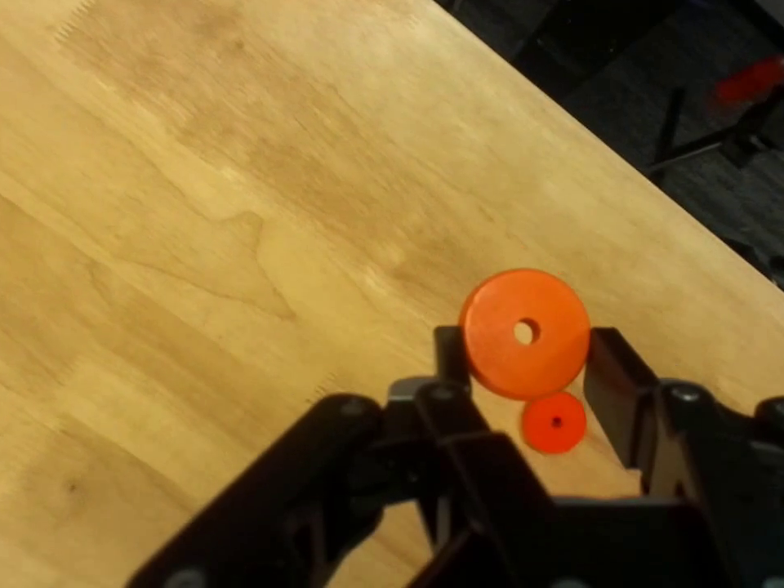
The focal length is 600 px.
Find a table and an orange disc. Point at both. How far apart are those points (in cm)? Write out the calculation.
Table: at (201, 162), depth ≈ 32.3 cm
Orange disc: at (522, 359), depth ≈ 16.0 cm
Difference in the image plane ≈ 17.0 cm
Depth difference = 32.3 − 16.0 = 16.3 cm
Total distance = √(difference in the image plane² + depth difference²) = √(17.0² + 16.3²) = 23.6 cm
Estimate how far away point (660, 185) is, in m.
1.153
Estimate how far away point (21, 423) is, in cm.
32.1
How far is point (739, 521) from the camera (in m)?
0.081
